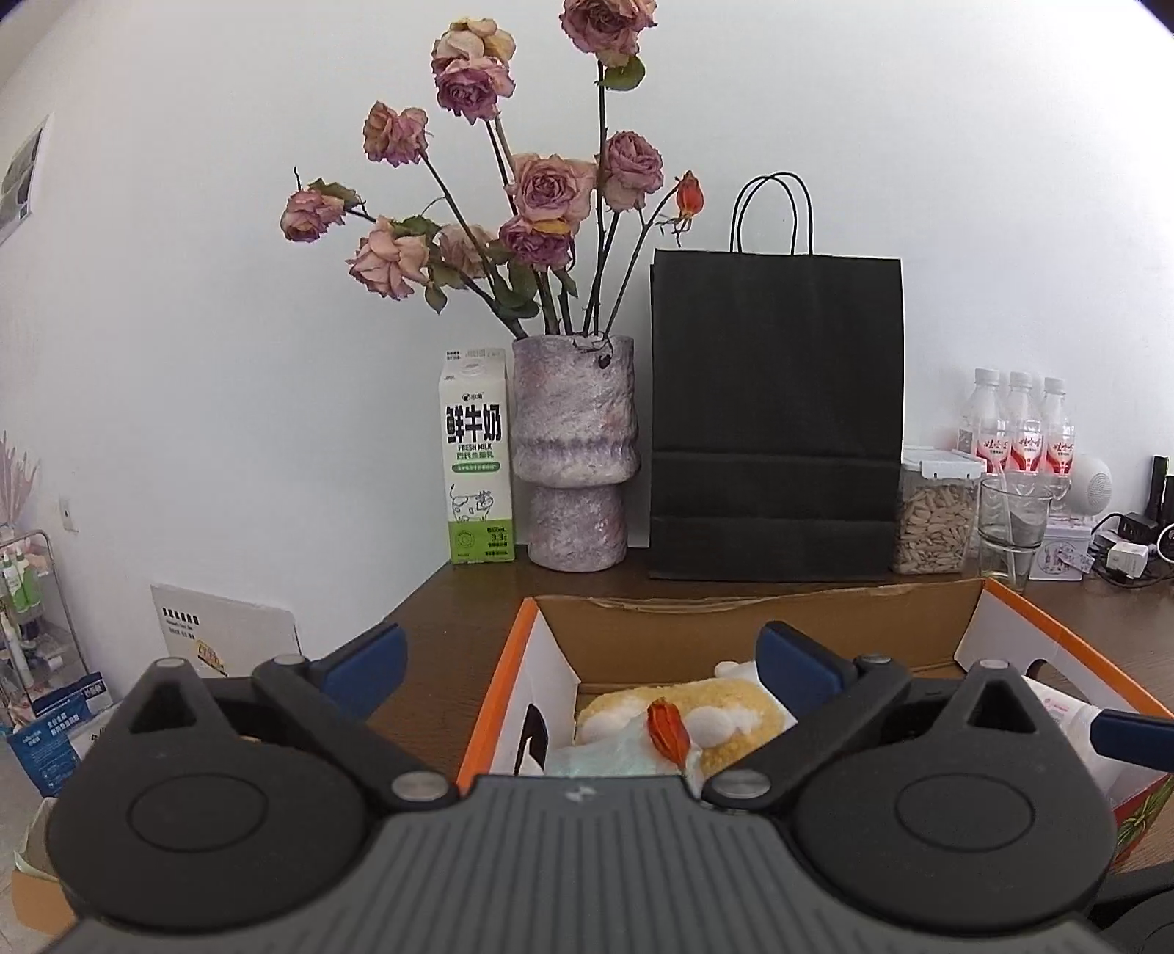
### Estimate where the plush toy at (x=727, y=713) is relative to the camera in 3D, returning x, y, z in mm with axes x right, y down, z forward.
(60, 92, 207)

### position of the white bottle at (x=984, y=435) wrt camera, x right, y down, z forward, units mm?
(461, -64, 504)

